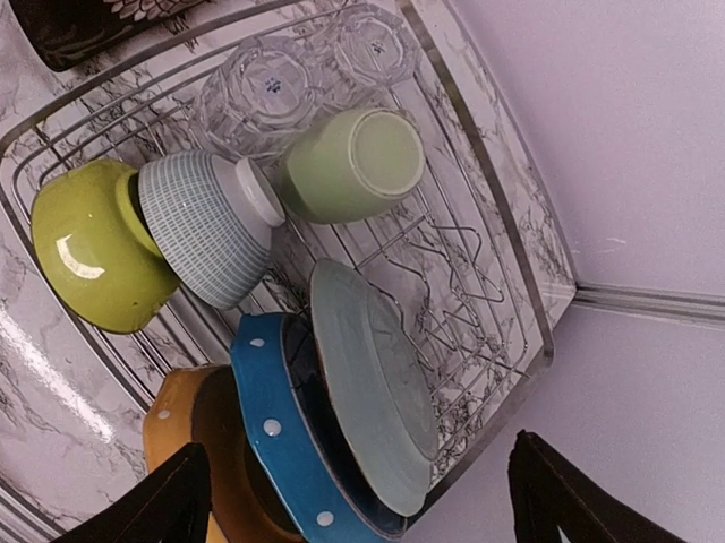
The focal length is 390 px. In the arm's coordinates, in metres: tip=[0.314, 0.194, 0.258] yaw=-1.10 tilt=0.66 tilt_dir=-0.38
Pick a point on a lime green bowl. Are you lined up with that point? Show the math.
Lime green bowl: pixel (91, 249)
Spot straight below the gripper: (247, 361)
Error right in the image ≈ -0.077 m
Error up in the image ≈ 0.058 m
Image right, in the arm's axes = (cos(yaw), sin(yaw)) = (cos(-1.10), sin(-1.10)) = (0.454, -0.891)
Image up, in the arm's axes = (-sin(yaw), cos(yaw)) = (0.891, 0.454)
Move = error right * image right + error up * image up = -0.077 * (0.454, -0.891) + 0.058 * (0.891, 0.454) = (0.017, 0.095) m
Goal = tip + move = (0.314, 0.194) + (0.017, 0.095) = (0.331, 0.289) m
Distance to move = sqrt(0.017^2 + 0.095^2) = 0.097 m
Lined up (within 0.02 m)? 0.097 >= 0.02, so no
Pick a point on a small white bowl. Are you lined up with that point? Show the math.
Small white bowl: pixel (204, 226)
Spot straight below the gripper: (247, 361)
Error right in the image ≈ -0.017 m
Error up in the image ≈ 0.069 m
Image right, in the arm's axes = (cos(yaw), sin(yaw)) = (cos(-1.10), sin(-1.10)) = (0.454, -0.891)
Image up, in the arm's axes = (-sin(yaw), cos(yaw)) = (0.891, 0.454)
Move = error right * image right + error up * image up = -0.017 * (0.454, -0.891) + 0.069 * (0.891, 0.454) = (0.054, 0.046) m
Goal = tip + move = (0.314, 0.194) + (0.054, 0.046) = (0.368, 0.240) m
Distance to move = sqrt(0.054^2 + 0.046^2) = 0.071 m
Lined up (within 0.02 m)? 0.071 >= 0.02, so no
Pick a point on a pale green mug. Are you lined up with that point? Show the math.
Pale green mug: pixel (351, 164)
Spot straight below the gripper: (247, 361)
Error right in the image ≈ 0.064 m
Error up in the image ≈ 0.106 m
Image right, in the arm's axes = (cos(yaw), sin(yaw)) = (cos(-1.10), sin(-1.10)) = (0.454, -0.891)
Image up, in the arm's axes = (-sin(yaw), cos(yaw)) = (0.891, 0.454)
Move = error right * image right + error up * image up = 0.064 * (0.454, -0.891) + 0.106 * (0.891, 0.454) = (0.124, -0.009) m
Goal = tip + move = (0.314, 0.194) + (0.124, -0.009) = (0.438, 0.185) m
Distance to move = sqrt(0.124^2 + (-0.009)^2) = 0.124 m
Lined up (within 0.02 m)? 0.124 >= 0.02, so no
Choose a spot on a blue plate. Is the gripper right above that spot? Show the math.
Blue plate: pixel (266, 430)
Spot straight below the gripper: (247, 361)
Error right in the image ≈ 0.000 m
Error up in the image ≈ -0.026 m
Image right, in the arm's axes = (cos(yaw), sin(yaw)) = (cos(-1.10), sin(-1.10)) = (0.454, -0.891)
Image up, in the arm's axes = (-sin(yaw), cos(yaw)) = (0.891, 0.454)
Move = error right * image right + error up * image up = 0.000 * (0.454, -0.891) + (-0.026) * (0.891, 0.454) = (-0.023, -0.012) m
Goal = tip + move = (0.314, 0.194) + (-0.023, -0.012) = (0.291, 0.182) m
Distance to move = sqrt((-0.023)^2 + (-0.012)^2) = 0.026 m
Lined up (within 0.02 m)? 0.026 >= 0.02, so no
